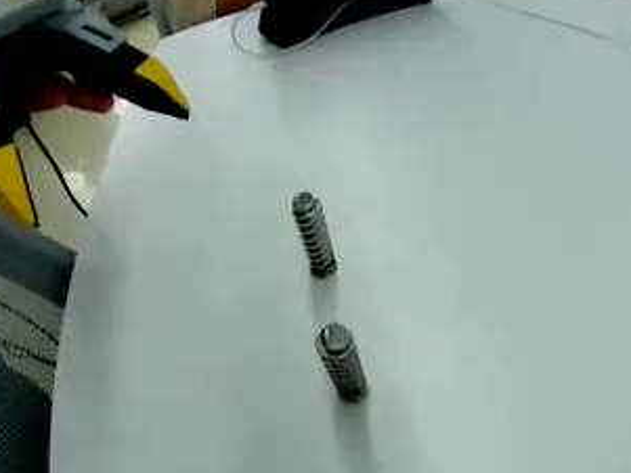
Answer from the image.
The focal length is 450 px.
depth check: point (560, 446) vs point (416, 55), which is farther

point (416, 55)

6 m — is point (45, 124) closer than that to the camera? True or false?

true

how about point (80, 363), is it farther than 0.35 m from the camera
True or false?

false

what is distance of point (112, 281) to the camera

0.301 m

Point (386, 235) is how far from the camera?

0.273 m

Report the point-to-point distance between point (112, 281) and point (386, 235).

0.197 m

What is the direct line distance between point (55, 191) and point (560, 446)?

2.312 m

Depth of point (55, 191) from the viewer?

1.950 m

